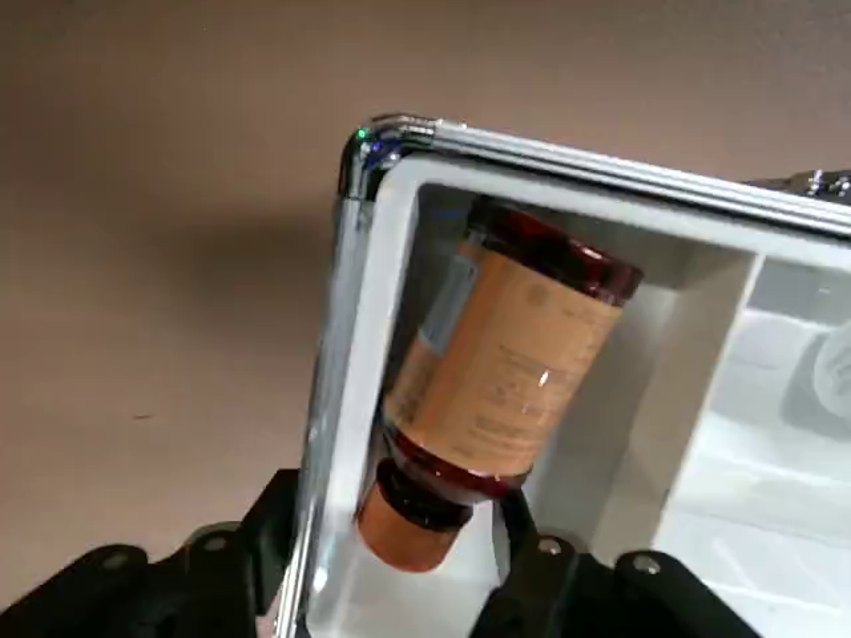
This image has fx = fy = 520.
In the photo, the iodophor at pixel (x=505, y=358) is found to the right of the gripper.
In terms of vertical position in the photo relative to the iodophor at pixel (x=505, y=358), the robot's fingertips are further down.
